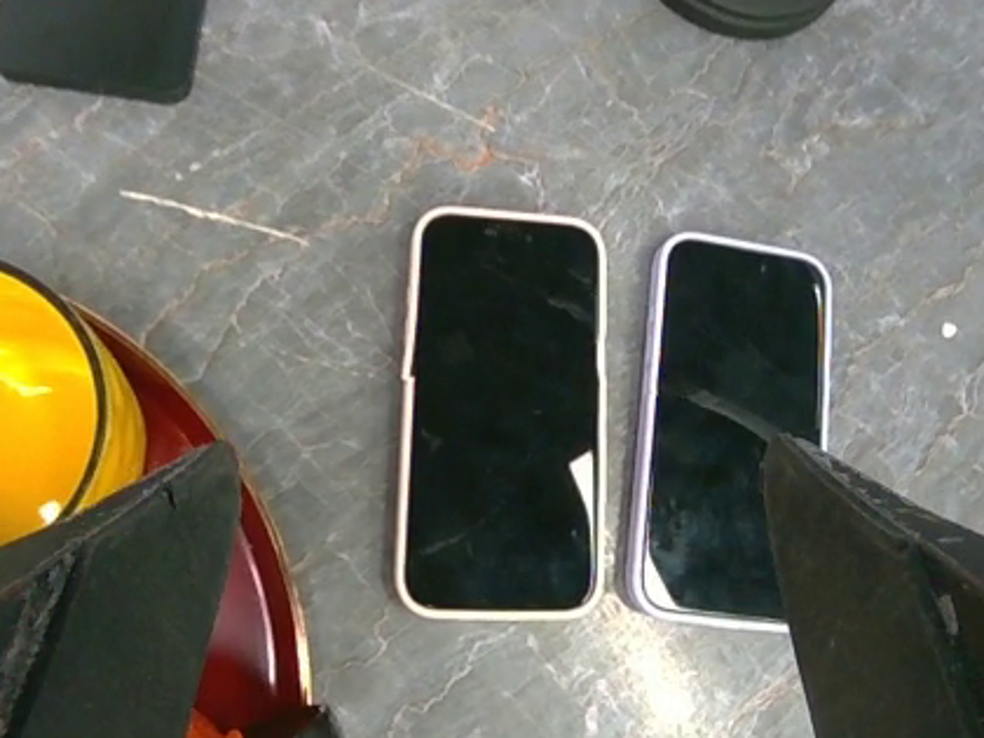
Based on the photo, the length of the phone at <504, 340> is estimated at 15.0 centimeters.
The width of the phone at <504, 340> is 7.4 centimeters.
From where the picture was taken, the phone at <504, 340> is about 34.3 centimeters away.
